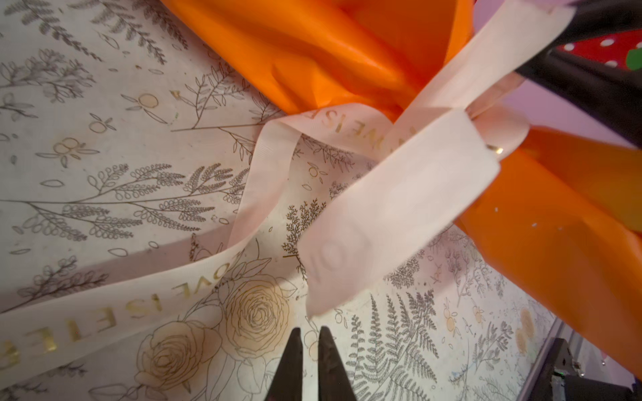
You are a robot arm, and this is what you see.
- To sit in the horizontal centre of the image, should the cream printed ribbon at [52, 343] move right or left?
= right
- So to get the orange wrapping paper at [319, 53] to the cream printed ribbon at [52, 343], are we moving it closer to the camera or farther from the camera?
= closer
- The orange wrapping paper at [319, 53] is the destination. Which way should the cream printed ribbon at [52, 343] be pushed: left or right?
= right
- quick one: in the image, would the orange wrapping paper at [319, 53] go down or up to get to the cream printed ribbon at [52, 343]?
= down
